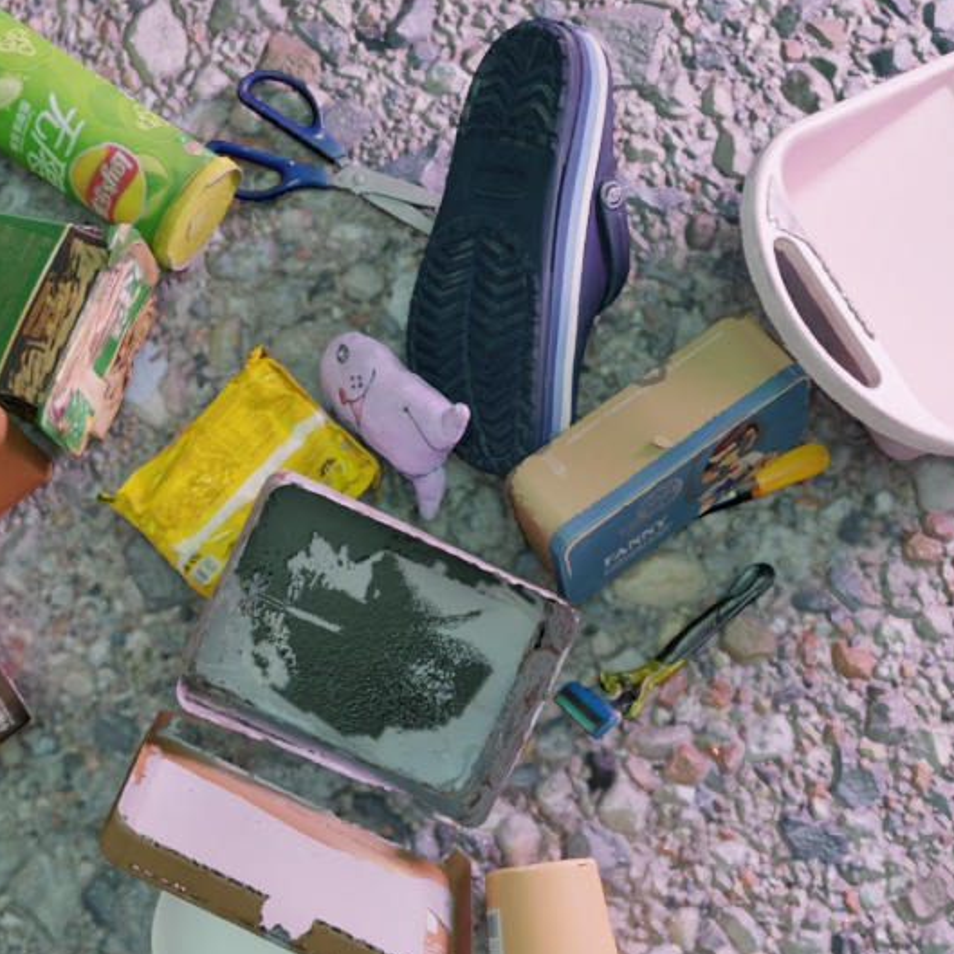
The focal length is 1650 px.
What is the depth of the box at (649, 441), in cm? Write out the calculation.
Edge pixels: (533, 550), (805, 371)
Physical size ~ 17.6 cm
Apparent size = sqrt((805 - 533)**2 + (550 - 371)**2) = 326 px
Distance from the camera = focal length * physical size / apparent size = 1650 * 17.6 / 326 = 89.1 cm
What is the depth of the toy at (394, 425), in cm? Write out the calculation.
Edge pixels: (322, 353), (443, 496)
Physical size ~ 10.3 cm
Apparent size = sqrt((443 - 322)**2 + (496 - 353)**2) = 187 px
Distance from the camera = focal length * physical size / apparent size = 1650 * 10.3 / 187 = 90.9 cm
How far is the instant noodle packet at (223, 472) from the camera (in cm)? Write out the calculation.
Edge pixels: (163, 558), (322, 408)
Physical size ~ 12.1 cm
Apparent size = sqrt((322 - 163)**2 + (558 - 408)**2) = 219 px
Distance from the camera = focal length * physical size / apparent size = 1650 * 12.1 / 219 = 91.2 cm
